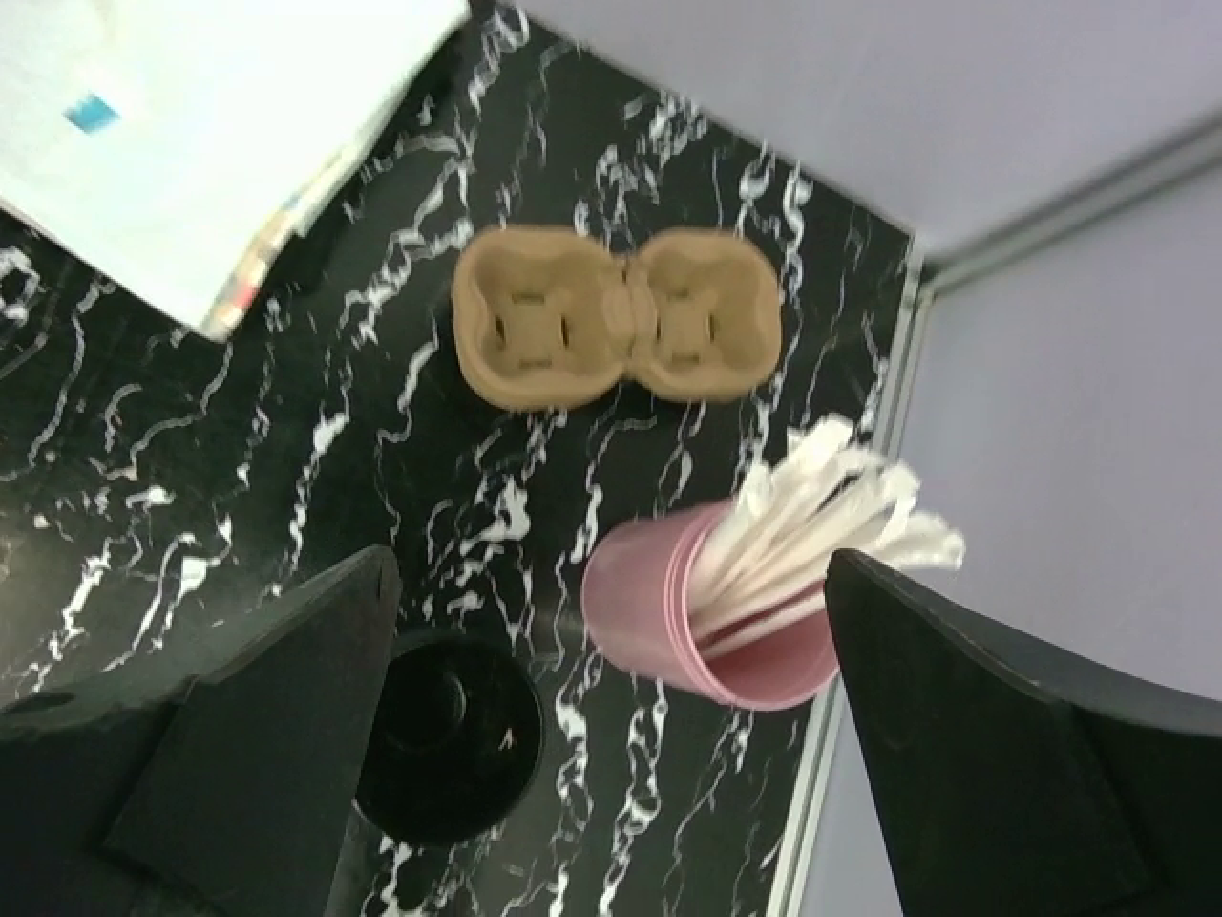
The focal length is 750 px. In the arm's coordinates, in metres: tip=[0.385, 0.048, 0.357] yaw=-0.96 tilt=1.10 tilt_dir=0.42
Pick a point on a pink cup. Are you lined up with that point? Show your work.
Pink cup: at (638, 572)
Going straight down, the gripper lands at: (424, 597)
Gap right in the picture ≈ 0.105 m
Gap up in the picture ≈ 0.012 m
Picture right, in the arm's axes = (cos(yaw), sin(yaw)) = (cos(-0.96), sin(-0.96)) = (0.574, -0.819)
Picture up, in the arm's axes = (-sin(yaw), cos(yaw)) = (0.819, 0.574)
Move = gap right × picture right + gap up × picture up = 0.105 × (0.574, -0.819) + 0.012 × (0.819, 0.574) = (0.070, -0.079) m
Goal = tip + move = (0.385, 0.048) + (0.070, -0.079) = (0.455, -0.031) m
Length of the move = √(0.070² + (-0.079)²) = 0.106 m
Lined up (within 0.02 m)? 0.106 ≥ 0.02, so no
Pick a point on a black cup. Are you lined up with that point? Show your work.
Black cup: at (455, 740)
Going straight down, the gripper lands at: (424, 597)
Gap right in the picture ≈ 0.013 m
Gap up in the picture ≈ -0.077 m
Picture right, in the arm's axes = (cos(yaw), sin(yaw)) = (cos(-0.96), sin(-0.96)) = (0.574, -0.819)
Picture up, in the arm's axes = (-sin(yaw), cos(yaw)) = (0.819, 0.574)
Move = gap right × picture right + gap up × picture up = 0.013 × (0.574, -0.819) + (-0.077) × (0.819, 0.574) = (-0.056, -0.055) m
Goal = tip + move = (0.385, 0.048) + (-0.056, -0.055) = (0.329, -0.007) m
Length of the move = √((-0.056)² + (-0.055)²) = 0.078 m
Lined up (within 0.02 m)? 0.078 ≥ 0.02, so no
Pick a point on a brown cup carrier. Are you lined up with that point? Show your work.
Brown cup carrier: at (558, 316)
Going straight down, the gripper lands at: (424, 597)
Gap right in the picture ≈ 0.075 m
Gap up in the picture ≈ 0.183 m
Picture right, in the arm's axes = (cos(yaw), sin(yaw)) = (cos(-0.96), sin(-0.96)) = (0.574, -0.819)
Picture up, in the arm's axes = (-sin(yaw), cos(yaw)) = (0.819, 0.574)
Move = gap right × picture right + gap up × picture up = 0.075 × (0.574, -0.819) + 0.183 × (0.819, 0.574) = (0.193, 0.044) m
Goal = tip + move = (0.385, 0.048) + (0.193, 0.044) = (0.578, 0.092) m
Length of the move = √(0.193² + 0.044²) = 0.198 m
Lined up (within 0.02 m)? 0.198 ≥ 0.02, so no
